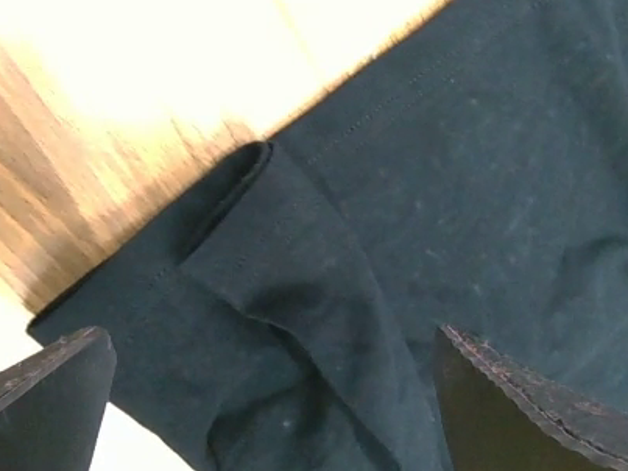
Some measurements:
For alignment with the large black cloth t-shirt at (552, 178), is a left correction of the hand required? no
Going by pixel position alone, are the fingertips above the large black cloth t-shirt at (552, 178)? no
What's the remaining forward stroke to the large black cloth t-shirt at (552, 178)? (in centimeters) 10.4
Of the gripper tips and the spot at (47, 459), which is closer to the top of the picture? the gripper tips
